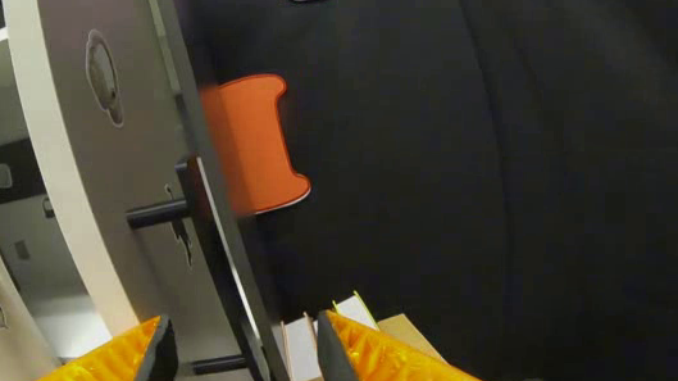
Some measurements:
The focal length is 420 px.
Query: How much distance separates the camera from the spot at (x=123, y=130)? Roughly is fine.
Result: The spot at (x=123, y=130) sits about 19 cm away.
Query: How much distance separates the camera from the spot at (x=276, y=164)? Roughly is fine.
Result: The spot at (x=276, y=164) sits about 82 cm away.
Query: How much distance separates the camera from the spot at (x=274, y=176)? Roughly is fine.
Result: The spot at (x=274, y=176) sits about 83 cm away.
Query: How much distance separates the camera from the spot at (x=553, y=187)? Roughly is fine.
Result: The spot at (x=553, y=187) sits about 85 cm away.
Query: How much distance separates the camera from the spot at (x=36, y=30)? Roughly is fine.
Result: The spot at (x=36, y=30) sits about 10 cm away.
